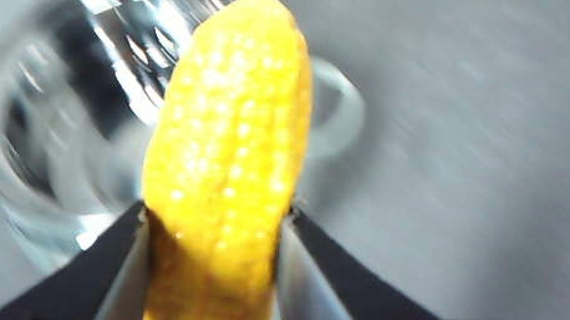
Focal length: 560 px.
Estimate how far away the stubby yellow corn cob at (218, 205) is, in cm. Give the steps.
Physical span ≈ 3.0 cm
Opposite edges: (144, 190), (280, 218)
Span in pixels = √((280 − 144)² + (218 − 190)²) = 139 px
Distance from the camera = focal length × physical span / span in pixels = 560 × 3.0 / 139 = 12.1 cm
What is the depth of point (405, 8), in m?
0.564
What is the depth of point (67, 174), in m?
0.454
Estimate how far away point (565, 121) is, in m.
0.455
